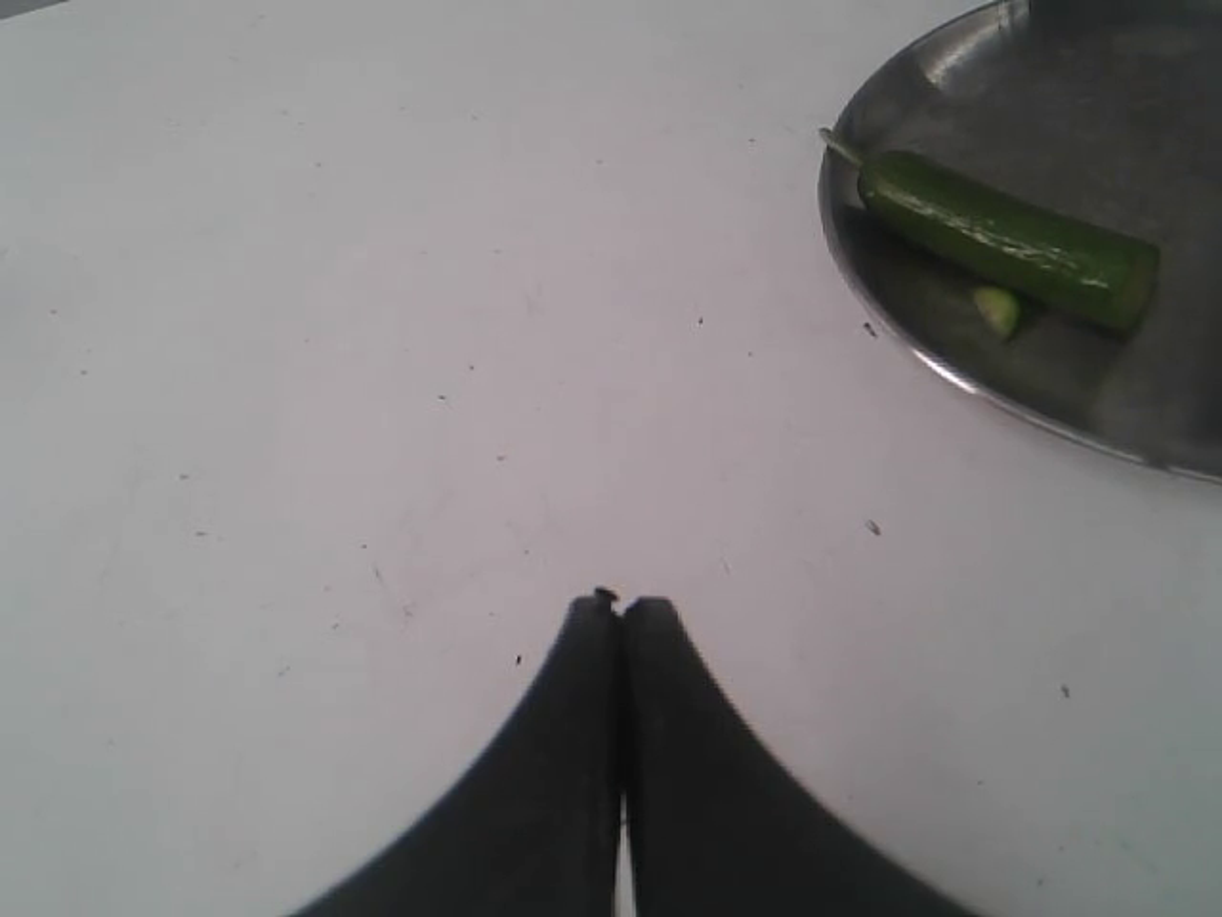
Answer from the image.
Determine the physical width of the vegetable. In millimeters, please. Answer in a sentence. Measured across, the vegetable comes to 25 millimetres.
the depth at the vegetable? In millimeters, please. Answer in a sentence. The image puts the vegetable at a depth of 278 millimetres.
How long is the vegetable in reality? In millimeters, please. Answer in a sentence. The longest visible dimension of the vegetable is 95 millimetres.
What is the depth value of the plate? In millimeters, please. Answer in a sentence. The range from the camera to the plate is 338 millimetres.
